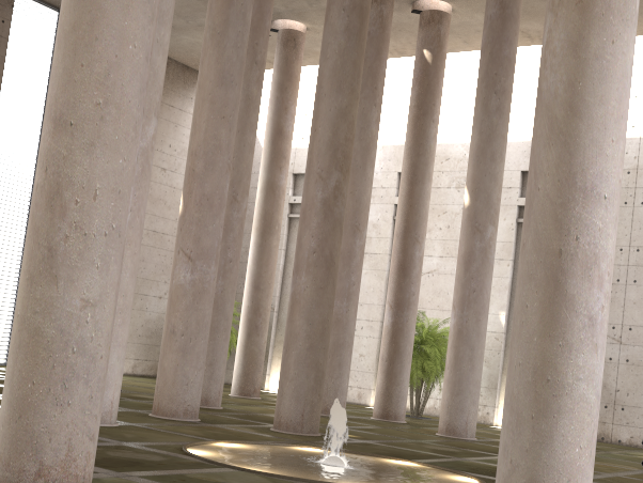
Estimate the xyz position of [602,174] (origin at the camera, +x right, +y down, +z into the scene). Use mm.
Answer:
(2347, -555, 7881)

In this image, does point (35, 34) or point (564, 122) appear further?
point (35, 34)

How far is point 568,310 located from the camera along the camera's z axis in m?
7.73

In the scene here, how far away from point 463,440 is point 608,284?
11.9 meters

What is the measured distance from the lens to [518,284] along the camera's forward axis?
8.11 m

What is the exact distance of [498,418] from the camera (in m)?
26.7

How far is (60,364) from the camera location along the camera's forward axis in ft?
24.5

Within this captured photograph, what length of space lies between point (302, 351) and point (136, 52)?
9.00 m

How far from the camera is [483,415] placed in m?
26.8

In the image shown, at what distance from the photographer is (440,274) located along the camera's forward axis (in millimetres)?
28337

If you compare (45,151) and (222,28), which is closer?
(45,151)

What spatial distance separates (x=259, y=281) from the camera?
25.9m

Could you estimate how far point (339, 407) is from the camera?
1224cm

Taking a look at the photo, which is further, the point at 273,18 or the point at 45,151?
the point at 273,18

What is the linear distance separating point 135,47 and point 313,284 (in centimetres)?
882

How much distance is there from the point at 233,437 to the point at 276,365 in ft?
57.1

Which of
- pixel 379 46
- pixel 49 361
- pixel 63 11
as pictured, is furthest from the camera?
pixel 379 46

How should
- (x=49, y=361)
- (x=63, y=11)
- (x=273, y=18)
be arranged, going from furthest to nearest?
(x=273, y=18), (x=63, y=11), (x=49, y=361)

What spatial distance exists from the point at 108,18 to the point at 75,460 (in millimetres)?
3556

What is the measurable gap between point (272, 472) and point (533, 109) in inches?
758

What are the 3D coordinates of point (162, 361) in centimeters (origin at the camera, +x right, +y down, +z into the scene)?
(-272, 206, 1624)

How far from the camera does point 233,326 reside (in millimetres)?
32603

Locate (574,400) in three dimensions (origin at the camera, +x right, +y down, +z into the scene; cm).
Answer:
(206, 129, 765)
